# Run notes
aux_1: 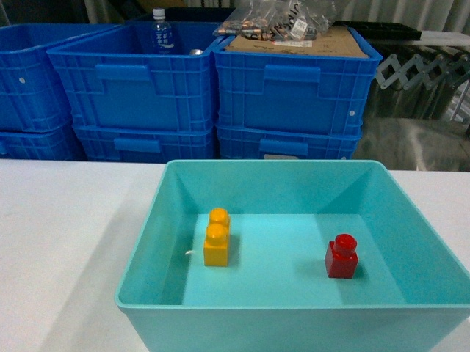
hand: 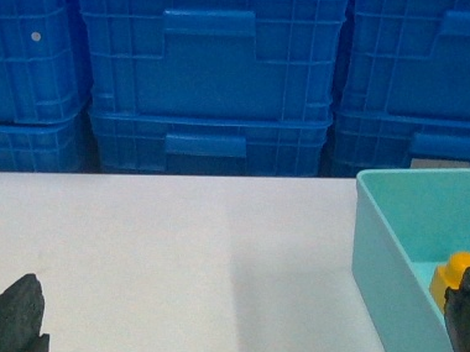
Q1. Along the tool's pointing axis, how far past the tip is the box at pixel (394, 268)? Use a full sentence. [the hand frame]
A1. The box at pixel (394, 268) lies ahead of the gripper tips, along the gripper axis, by 19.6 centimetres.

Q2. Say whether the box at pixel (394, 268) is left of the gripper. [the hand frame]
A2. Nope

